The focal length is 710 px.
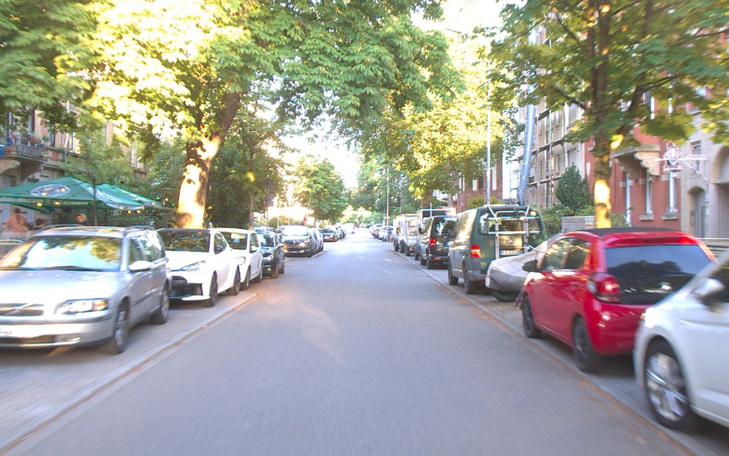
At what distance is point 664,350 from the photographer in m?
5.51

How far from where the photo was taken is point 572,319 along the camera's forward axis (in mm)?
7884

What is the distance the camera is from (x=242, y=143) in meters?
36.7

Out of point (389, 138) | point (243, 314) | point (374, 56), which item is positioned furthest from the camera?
point (389, 138)

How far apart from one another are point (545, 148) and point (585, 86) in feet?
96.7

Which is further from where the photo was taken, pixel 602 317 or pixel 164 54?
pixel 164 54

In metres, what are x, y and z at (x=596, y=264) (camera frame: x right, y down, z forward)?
(2.42, 0.36, 7.40)

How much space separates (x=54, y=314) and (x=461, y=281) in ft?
45.6

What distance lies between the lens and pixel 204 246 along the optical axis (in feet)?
53.6

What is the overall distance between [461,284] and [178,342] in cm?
1114

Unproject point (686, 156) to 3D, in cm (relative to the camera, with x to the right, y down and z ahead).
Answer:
(1109, -234, 2429)

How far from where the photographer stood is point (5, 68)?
14.7 m

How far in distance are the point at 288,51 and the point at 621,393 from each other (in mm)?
13402

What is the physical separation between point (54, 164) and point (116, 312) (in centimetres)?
2881

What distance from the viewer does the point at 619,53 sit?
11950 millimetres

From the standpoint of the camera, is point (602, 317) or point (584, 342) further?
point (584, 342)

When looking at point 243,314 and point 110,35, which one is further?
point 110,35

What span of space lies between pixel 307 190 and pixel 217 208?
4242 cm

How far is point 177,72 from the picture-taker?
1609 centimetres

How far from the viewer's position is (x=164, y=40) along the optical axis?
14974mm

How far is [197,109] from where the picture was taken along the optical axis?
64.8 feet

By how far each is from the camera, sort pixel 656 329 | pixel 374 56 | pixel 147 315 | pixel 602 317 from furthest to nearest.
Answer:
1. pixel 374 56
2. pixel 147 315
3. pixel 602 317
4. pixel 656 329

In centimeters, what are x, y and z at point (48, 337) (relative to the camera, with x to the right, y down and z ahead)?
(-341, 112, 782)
